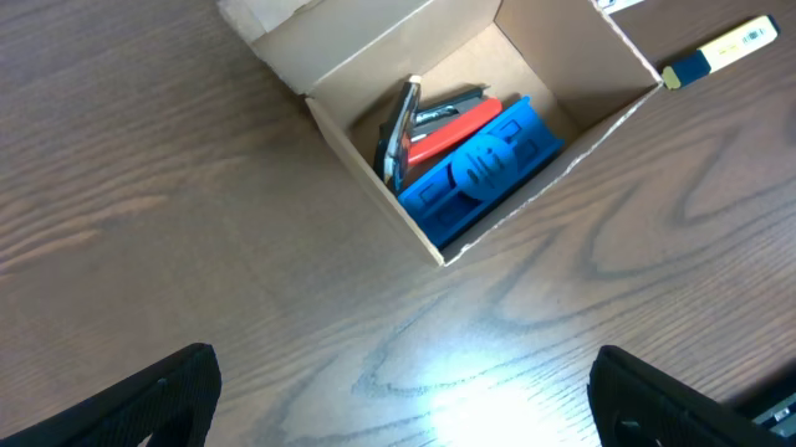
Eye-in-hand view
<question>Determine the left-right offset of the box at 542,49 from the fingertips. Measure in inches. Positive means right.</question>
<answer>4.6</answer>
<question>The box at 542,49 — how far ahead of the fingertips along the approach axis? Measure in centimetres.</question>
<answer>29.3</answer>
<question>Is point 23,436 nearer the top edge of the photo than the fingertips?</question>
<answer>no</answer>
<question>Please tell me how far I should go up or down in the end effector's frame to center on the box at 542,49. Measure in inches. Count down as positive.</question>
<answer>-2.2</answer>
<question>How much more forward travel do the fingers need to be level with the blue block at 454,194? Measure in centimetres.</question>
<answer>23.1</answer>
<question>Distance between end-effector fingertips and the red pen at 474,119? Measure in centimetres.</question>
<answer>27.2</answer>
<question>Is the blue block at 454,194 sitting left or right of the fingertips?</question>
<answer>right</answer>
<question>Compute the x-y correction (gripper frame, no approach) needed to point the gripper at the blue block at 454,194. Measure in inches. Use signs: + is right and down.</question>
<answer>1.7, 1.9</answer>
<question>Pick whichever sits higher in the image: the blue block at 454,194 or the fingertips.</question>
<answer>the blue block at 454,194</answer>
